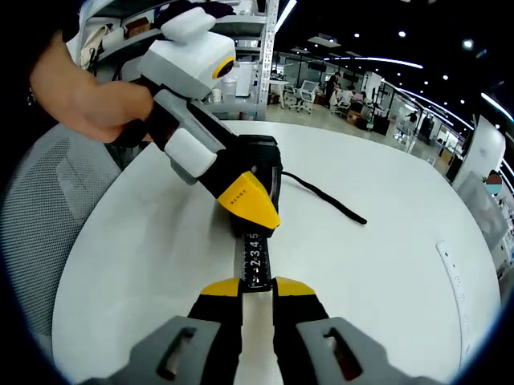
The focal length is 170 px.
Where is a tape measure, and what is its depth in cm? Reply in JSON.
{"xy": [255, 277], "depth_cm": 12.3}
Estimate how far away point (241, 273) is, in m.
0.143
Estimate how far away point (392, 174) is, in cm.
32.9
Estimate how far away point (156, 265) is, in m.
0.135
